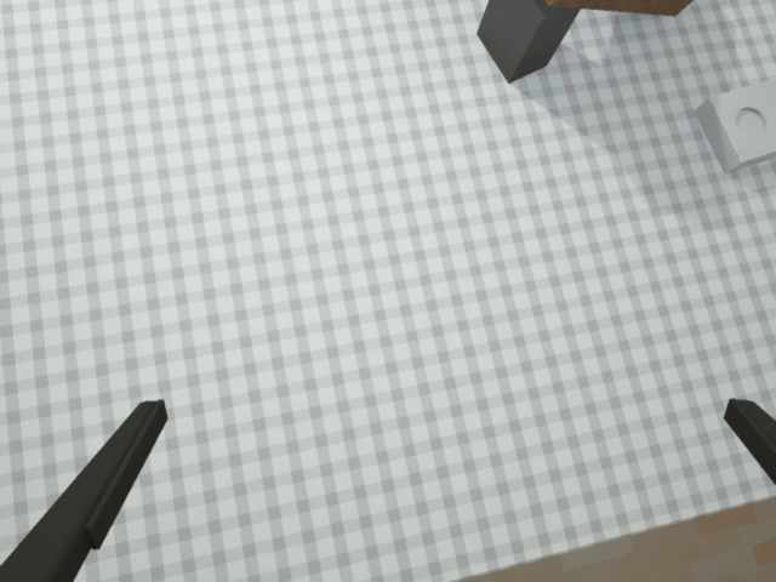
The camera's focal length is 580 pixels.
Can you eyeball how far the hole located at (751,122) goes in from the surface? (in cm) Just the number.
0.4
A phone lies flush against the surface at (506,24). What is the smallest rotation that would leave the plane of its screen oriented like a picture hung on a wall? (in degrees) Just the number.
0
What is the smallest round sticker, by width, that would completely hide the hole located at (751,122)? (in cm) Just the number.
2.3
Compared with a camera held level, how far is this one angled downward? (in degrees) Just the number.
76
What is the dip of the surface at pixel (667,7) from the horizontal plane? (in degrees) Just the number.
90
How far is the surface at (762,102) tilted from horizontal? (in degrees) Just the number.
0
